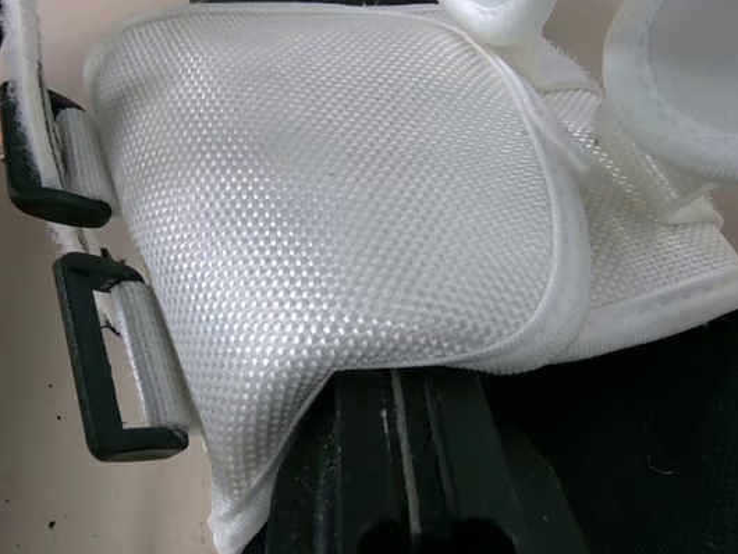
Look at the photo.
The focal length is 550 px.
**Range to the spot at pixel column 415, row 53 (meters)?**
0.108m

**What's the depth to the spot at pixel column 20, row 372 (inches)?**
5.7in

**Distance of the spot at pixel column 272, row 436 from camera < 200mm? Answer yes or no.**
yes

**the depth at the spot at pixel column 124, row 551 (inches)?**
4.3in

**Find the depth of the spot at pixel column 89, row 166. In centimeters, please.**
9.7cm

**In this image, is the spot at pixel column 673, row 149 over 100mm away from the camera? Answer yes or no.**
no

